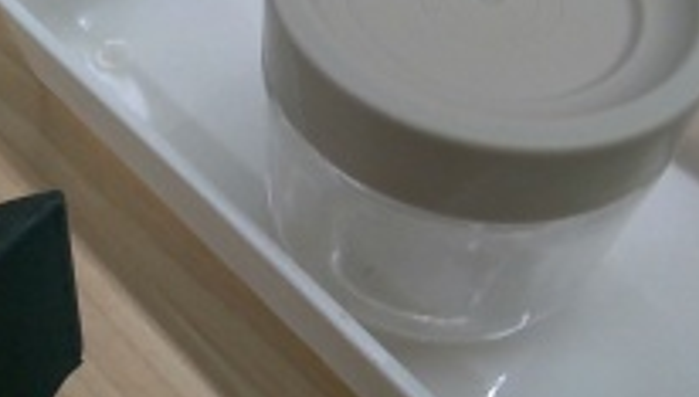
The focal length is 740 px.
Q1. Can you tell how far the jar @ (486, 79) is from the camera? (in metres)
Don't guess: give 'None' if it isn't shown.
A1. 0.112 m.

Q2. What's the camera's distance to the spot at (626, 364)? (in metres)
A2. 0.181 m.

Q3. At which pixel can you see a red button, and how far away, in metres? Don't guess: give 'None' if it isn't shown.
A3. None

Q4. Which is closer to the camera if you compare the spot at (483, 212) and the spot at (229, 164)?
A4. The spot at (483, 212).

